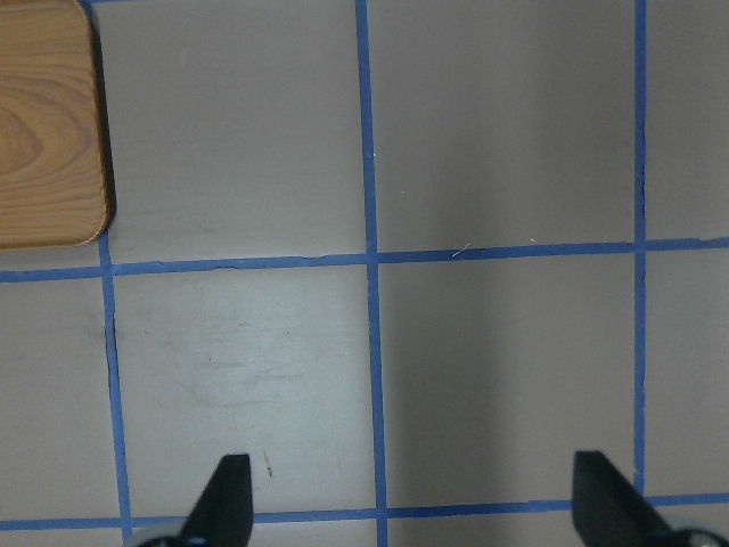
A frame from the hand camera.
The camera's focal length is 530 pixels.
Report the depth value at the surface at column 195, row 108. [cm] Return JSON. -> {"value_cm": 46.8}
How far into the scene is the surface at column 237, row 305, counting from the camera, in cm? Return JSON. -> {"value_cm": 48.1}
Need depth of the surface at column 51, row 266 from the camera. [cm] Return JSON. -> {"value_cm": 47.9}
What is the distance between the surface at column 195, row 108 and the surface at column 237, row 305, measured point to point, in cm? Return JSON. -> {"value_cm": 18.0}
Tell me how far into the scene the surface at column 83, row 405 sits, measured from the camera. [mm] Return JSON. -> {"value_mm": 489}
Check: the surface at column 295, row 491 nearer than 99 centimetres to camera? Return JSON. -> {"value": true}
